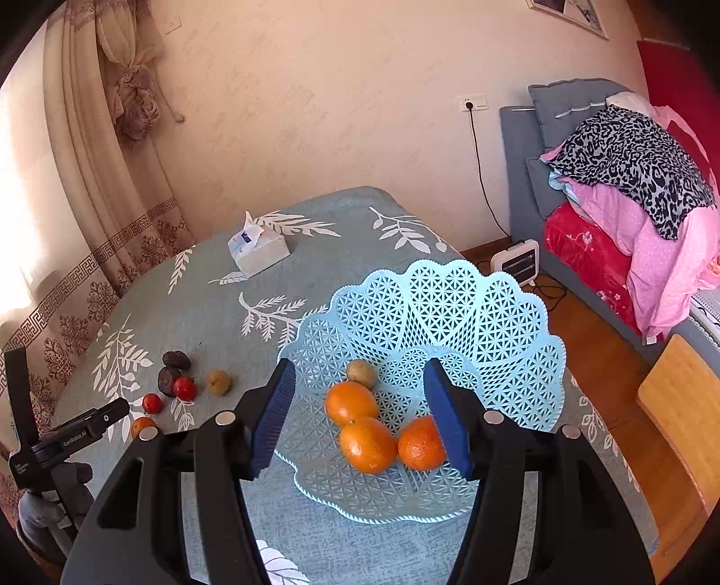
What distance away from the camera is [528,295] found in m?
0.180

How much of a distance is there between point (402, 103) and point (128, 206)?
123.5 centimetres

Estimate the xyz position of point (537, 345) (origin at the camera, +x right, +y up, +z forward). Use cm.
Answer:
(12.8, -3.6, 16.5)

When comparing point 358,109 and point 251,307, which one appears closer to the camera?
point 251,307

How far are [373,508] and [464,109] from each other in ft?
5.054

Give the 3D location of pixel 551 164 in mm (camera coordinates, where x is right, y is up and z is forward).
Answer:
(954, 642, 998)

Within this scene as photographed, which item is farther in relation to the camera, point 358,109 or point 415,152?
point 415,152

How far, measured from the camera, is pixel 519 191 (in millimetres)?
1274

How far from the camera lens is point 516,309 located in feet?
0.635

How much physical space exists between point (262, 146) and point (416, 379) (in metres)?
1.208

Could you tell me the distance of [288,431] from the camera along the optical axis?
18.2cm

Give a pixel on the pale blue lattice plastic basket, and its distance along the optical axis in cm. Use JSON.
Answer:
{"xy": [504, 315], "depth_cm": 20.5}

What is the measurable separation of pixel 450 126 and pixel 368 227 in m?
1.068

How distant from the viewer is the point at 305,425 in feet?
0.638

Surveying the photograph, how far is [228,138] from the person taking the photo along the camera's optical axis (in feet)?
3.282

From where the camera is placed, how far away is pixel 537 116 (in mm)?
992

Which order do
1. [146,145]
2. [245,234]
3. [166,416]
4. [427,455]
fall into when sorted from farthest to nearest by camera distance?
[146,145], [245,234], [166,416], [427,455]

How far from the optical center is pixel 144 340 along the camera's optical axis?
15.81 inches
